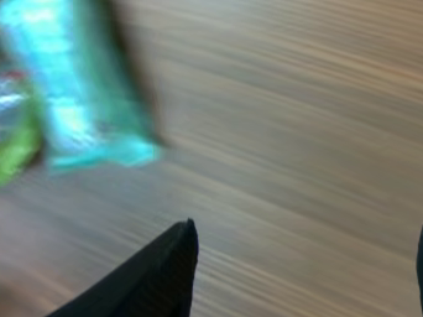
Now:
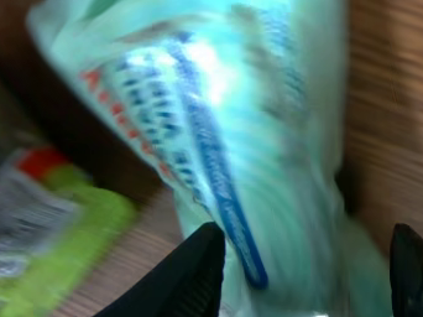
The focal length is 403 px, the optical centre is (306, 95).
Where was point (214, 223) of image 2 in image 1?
on the gripper
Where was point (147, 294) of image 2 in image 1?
on the gripper
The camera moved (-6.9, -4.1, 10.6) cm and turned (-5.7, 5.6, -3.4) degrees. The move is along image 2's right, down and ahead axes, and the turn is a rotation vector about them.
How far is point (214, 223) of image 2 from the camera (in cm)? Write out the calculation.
Same point in image 1: it moves with the camera, so can't triangulate
Depth: about 9.1 cm
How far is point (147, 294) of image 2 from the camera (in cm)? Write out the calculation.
Same point in image 1: it moves with the camera, so can't triangulate
Depth: about 6.1 cm
